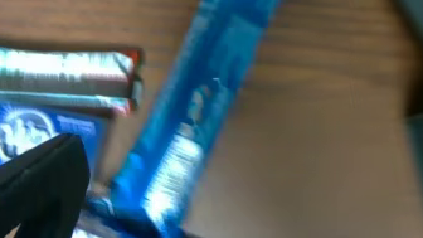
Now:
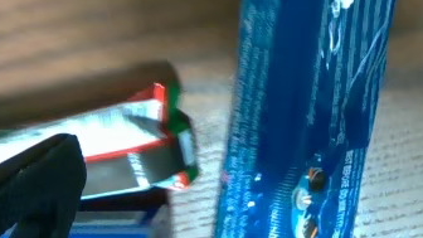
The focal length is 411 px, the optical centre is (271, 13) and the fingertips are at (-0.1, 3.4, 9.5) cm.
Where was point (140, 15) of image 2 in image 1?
[134, 19]
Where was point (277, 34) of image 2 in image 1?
[207, 28]
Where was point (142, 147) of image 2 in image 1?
[116, 81]
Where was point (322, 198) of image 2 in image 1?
[207, 102]
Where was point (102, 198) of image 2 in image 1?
[79, 105]
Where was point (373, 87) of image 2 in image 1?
[243, 65]
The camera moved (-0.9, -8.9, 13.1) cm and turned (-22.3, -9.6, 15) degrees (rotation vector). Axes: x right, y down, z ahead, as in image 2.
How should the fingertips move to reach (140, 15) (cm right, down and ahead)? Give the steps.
Same point in image 1: (134, 19)
Lens distortion: small
With the camera's turn undone = (134, 19) rotated by (22.3, 9.6, -15) degrees = (187, -116)
Shift in y = -116 − 15 = -131 px
Pixels from centre = -116 − 13 = -129 px
Depth = (focal length × move down − pixels from centre × move ahead) ÷ shift = (411 × (-8.9) − (-129) × 13.1) ÷ (-131) = (-3657.9 − (-1689.9)) ÷ (-131) = -1968 ÷ (-131) = 15.0 cm
Right of the camera = (x − centre x) × depth ÷ focal length = (140 − 271) × 15.0 ÷ 411 = -4.8 cm
Down from the camera = (y − centre y) × depth ÷ focal length = (15 − 13) × 15.0 ÷ 411 = 0.1 cm
Offset = (right, down, depth) − fingertips = (-4.8, 0.1, 15.0) − (-0.1, 3.4, 9.5) = (-4.7, -3.3, 5.5) cm
Between the fingers? no
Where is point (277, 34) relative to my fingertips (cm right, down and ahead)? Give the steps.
Same point in image 1: (207, 28)
Lens distortion: small
With the camera's turn undone = (207, 28) rotated by (22.3, 9.6, -15) degrees = (259, -128)
Shift in y = -128 − 34 = -162 px
Pixels from centre = -128 − 13 = -141 px
Depth = (focal length × move down − pixels from centre × move ahead) ÷ shift = (411 × (-8.9) − (-141) × 13.1) ÷ (-162) = (-3657.9 − (-1847.1)) ÷ (-162) = -1810.8 ÷ (-162) = 11.2 cm
Right of the camera = (x − centre x) × depth ÷ focal length = (277 − 271) × 11.2 ÷ 411 = 0.2 cm
Down from the camera = (y − centre y) × depth ÷ focal length = (34 − 13) × 11.2 ÷ 411 = 0.6 cm
Offset = (right, down, depth) − fingertips = (0.2, 0.6, 11.2) − (-0.1, 3.4, 9.5) = (0.3, -2.8, 1.7) cm
Between the fingers? no
